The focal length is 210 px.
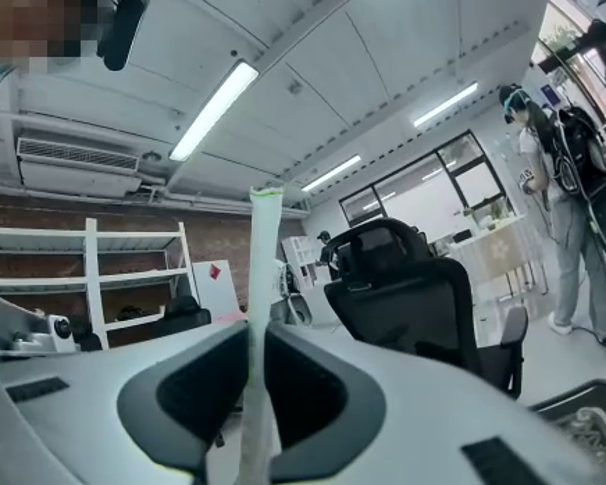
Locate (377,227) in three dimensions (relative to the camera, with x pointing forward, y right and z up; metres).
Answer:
(0.558, 0.198, 0.038)

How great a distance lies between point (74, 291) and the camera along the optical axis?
4.361 feet

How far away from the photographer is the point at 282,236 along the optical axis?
443.1cm

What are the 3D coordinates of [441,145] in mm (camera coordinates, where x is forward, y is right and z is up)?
(3481, 2675, 1720)

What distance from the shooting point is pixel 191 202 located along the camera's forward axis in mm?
2538

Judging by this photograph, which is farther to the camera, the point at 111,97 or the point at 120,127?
the point at 120,127

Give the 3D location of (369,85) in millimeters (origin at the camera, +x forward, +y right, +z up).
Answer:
(2101, 860, 1815)

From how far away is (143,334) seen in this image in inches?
69.82

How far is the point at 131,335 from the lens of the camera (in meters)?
1.664

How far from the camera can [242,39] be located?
3.674ft

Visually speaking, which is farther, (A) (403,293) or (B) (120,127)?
(B) (120,127)

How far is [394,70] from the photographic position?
1.952 metres

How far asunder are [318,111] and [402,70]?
116.5 cm

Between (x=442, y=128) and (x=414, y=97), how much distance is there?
157.3 centimetres

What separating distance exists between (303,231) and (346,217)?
3.537 feet

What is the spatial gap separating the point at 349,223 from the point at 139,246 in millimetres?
3941

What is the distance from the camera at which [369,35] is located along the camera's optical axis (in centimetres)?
142.9

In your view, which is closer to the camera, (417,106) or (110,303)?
(110,303)

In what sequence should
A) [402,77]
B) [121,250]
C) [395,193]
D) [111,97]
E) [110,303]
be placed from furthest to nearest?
[395,193], [402,77], [121,250], [110,303], [111,97]

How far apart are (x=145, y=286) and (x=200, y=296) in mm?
707

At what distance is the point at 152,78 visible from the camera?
42.47 inches

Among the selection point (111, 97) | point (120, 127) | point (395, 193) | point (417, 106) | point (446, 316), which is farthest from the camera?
point (395, 193)

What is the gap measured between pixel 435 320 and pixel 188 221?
3052mm
